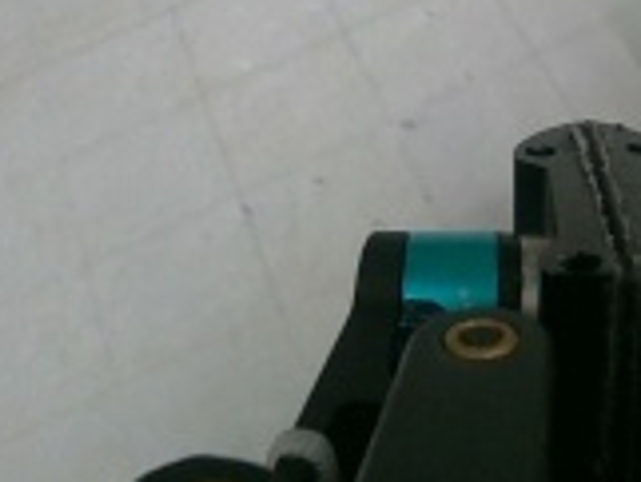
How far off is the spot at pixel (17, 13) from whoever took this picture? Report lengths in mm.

157 mm.

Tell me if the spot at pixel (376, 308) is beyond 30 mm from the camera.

Yes.

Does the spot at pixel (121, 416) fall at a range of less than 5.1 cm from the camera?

No.

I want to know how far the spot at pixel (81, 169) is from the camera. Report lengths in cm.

14 cm.

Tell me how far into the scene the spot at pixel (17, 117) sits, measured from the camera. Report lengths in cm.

15 cm.

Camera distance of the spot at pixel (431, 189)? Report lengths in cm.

12 cm.

